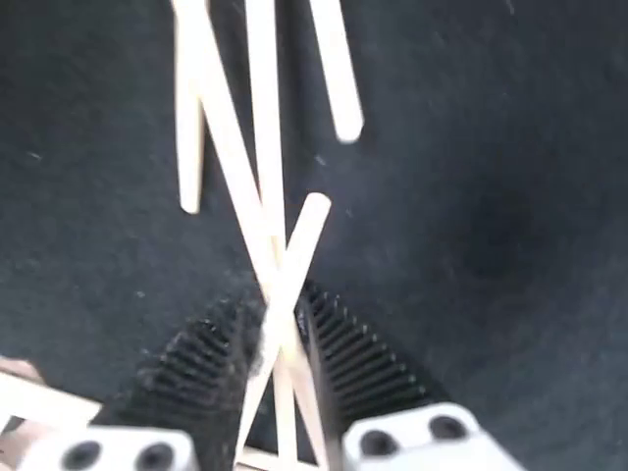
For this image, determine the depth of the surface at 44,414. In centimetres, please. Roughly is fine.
Approx. 15cm.

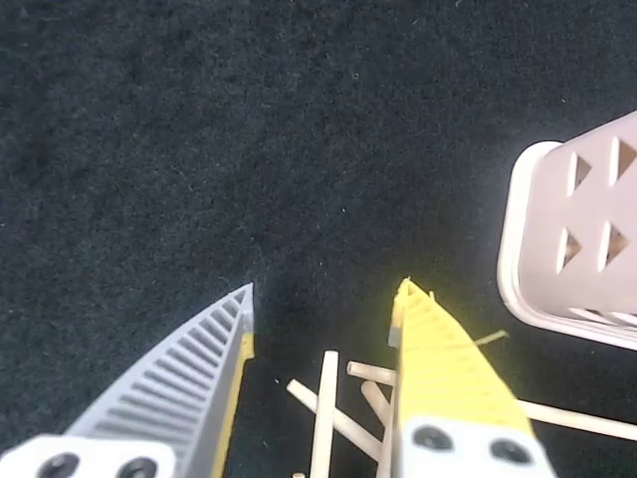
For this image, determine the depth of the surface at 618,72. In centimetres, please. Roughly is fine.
Approx. 20cm.

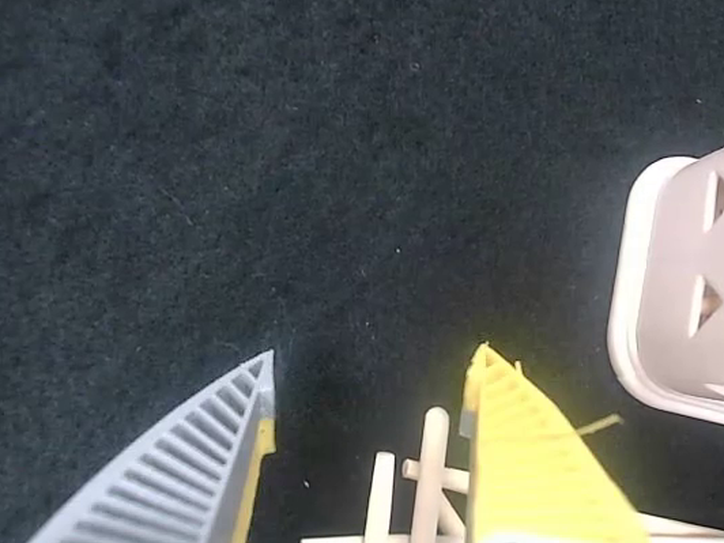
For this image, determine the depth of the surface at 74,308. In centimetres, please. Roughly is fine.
Approx. 14cm.

